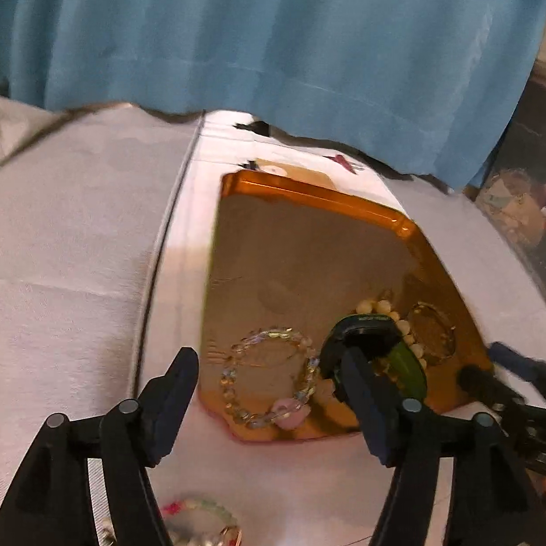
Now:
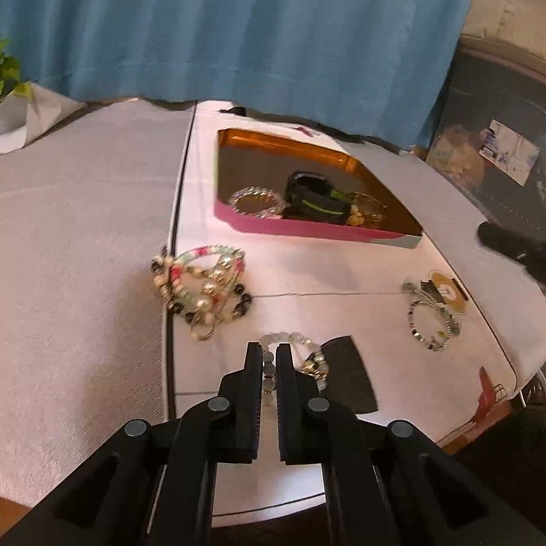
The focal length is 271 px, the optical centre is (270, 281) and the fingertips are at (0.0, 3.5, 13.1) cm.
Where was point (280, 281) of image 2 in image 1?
[297, 538]
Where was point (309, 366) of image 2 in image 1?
out of view
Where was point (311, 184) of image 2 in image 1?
[365, 344]
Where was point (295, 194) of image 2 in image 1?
[339, 374]
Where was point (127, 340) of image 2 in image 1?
out of view
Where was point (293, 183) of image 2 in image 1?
[338, 340]
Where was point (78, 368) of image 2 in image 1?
out of view
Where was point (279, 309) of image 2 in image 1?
out of view
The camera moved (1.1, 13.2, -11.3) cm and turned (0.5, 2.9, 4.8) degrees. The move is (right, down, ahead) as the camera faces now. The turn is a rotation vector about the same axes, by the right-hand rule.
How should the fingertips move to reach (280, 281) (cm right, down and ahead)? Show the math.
Same point in image 1: (297, 538)
Lens distortion: too large to triangulate
Depth by eye ≈ 20.6 cm
Right of the camera = (x - centre x) × depth / focal length = (280 - 270) × 20.6 / 271 = 0.8 cm
Down from the camera = (y - centre y) × depth / focal length = (281 - 281) × 20.6 / 271 = 0.0 cm
From the fingertips = (right, down, depth) - fingertips = (0.8, 0.0, 20.6) - (0.0, 3.5, 13.1) = (0.8, -3.5, 7.5) cm
Between the fingers? no
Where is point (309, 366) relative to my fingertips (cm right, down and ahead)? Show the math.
Same point in image 1: out of view, so can't triangulate
Depth by eye ≈ 16.0 cm
Right of the camera ≈ 2.4 cm
Down from the camera ≈ 5.3 cm
From the fingertips = (right, down, depth) - fingertips = (2.4, 5.3, 16.0) - (0.0, 3.5, 13.1) = (2.4, 1.8, 2.9) cm
Between the fingers? no
